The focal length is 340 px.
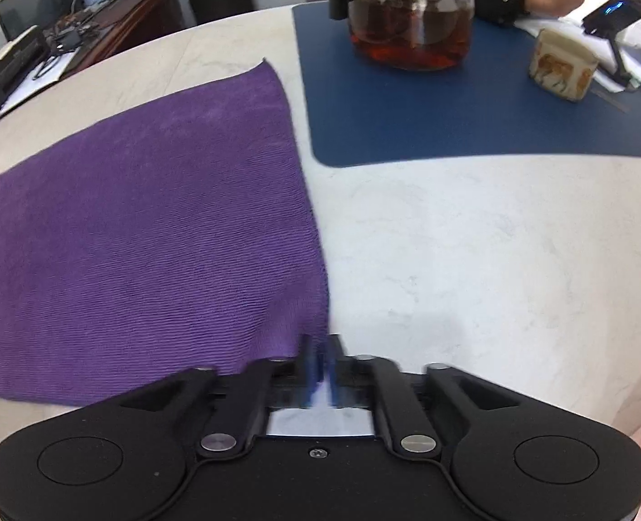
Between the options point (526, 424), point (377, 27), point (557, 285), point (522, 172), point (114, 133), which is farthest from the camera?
point (114, 133)

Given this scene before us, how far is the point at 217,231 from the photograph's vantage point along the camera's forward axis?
21.3 centimetres

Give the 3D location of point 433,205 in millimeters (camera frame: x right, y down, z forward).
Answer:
(73, -36, 210)

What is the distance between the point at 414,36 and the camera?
0.823 feet

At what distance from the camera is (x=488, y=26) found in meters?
0.357

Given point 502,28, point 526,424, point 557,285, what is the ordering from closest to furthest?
point 526,424, point 557,285, point 502,28

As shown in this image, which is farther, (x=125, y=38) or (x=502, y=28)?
(x=125, y=38)

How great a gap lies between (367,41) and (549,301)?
0.281 m

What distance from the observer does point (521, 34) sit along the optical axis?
348mm

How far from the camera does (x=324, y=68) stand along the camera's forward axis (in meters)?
0.304

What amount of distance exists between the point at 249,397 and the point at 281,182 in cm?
17.5

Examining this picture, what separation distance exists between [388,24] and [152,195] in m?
0.254

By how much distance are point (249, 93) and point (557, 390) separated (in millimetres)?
338

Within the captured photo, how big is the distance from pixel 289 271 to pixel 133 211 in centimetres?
13.9

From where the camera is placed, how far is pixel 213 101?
29.1 cm

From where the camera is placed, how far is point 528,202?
20.5 centimetres

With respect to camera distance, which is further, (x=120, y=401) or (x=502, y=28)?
(x=502, y=28)

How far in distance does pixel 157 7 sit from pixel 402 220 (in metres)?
1.441

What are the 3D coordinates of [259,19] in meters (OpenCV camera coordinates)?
(-0.089, -0.358, 0.404)

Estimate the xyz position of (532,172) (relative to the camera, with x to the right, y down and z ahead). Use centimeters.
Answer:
(16.4, -6.9, 21.8)

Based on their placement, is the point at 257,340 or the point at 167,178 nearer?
the point at 257,340

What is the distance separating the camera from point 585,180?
0.212 metres

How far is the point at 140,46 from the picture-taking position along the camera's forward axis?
429 millimetres
